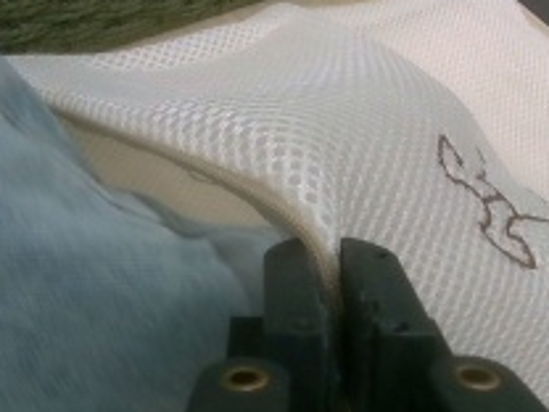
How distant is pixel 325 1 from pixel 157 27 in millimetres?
121

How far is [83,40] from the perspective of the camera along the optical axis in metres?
0.30

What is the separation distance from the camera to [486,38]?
401 mm

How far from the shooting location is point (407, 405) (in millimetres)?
76

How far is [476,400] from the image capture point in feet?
0.21

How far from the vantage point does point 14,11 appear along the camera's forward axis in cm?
26.7

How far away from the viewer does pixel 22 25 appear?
0.27 meters

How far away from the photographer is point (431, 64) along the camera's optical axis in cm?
37.1

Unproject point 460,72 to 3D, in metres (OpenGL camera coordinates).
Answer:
(0.118, 0.084, -0.373)

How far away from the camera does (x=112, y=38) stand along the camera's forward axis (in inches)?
12.38

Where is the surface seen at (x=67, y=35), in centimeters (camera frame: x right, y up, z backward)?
(-10.5, 8.6, -29.5)

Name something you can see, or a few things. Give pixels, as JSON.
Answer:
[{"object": "mesh bag", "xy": [508, 167]}]
